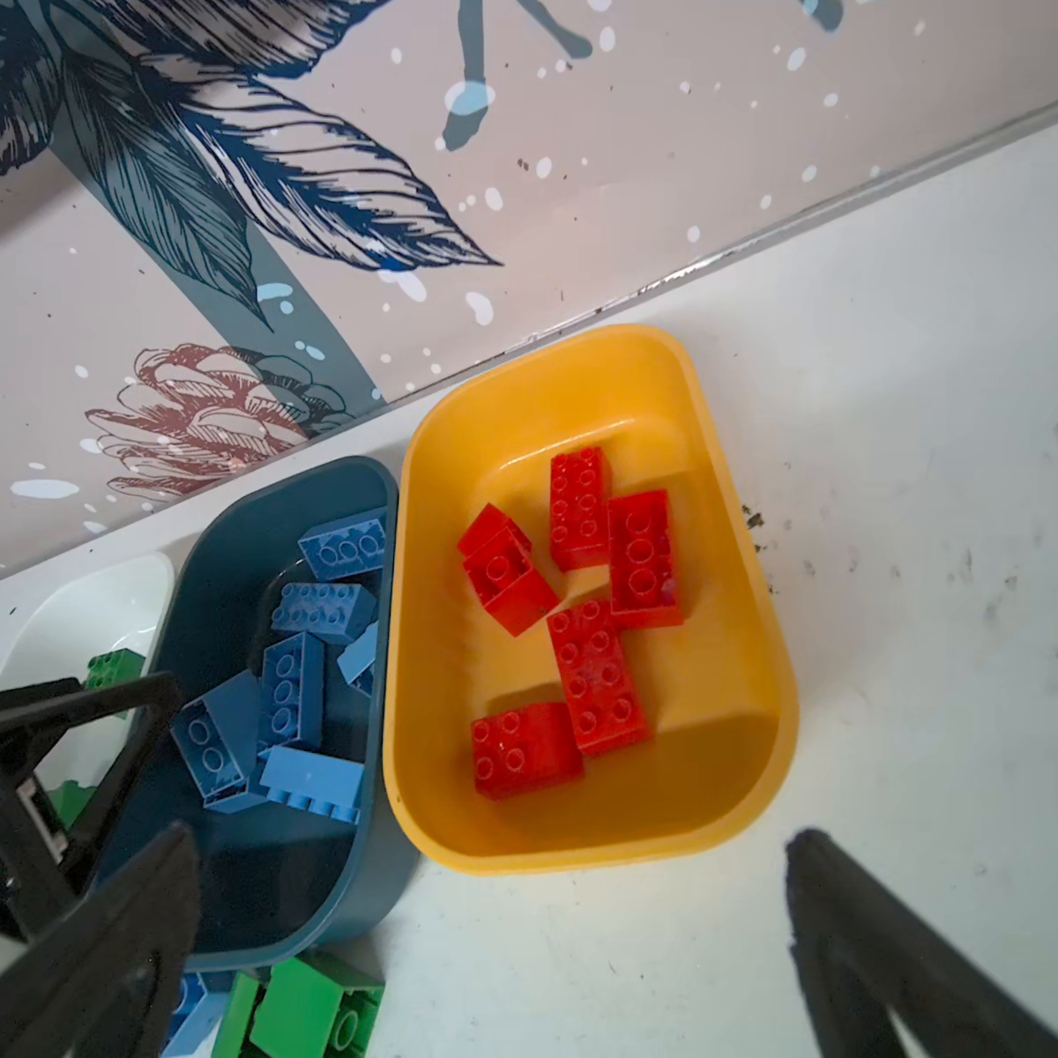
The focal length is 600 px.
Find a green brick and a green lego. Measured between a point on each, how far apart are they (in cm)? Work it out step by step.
Green brick: at (244, 989), depth: about 26.4 cm
Green lego: at (315, 1016), depth: about 24.4 cm
Offset across the image: about 3.8 cm
Depth offset = 26.4 - 24.4 = 2.0 cm
Straight-line distance = sqrt(offset across the image^2 + depth offset^2) = sqrt(3.8^2 + 2.0^2) = 4.3 cm
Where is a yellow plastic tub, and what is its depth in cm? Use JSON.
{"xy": [662, 799], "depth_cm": 25.4}
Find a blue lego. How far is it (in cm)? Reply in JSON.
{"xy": [309, 780], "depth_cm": 30.0}
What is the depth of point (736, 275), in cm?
39.3
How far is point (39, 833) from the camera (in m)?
0.19
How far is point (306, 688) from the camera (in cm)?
34.4
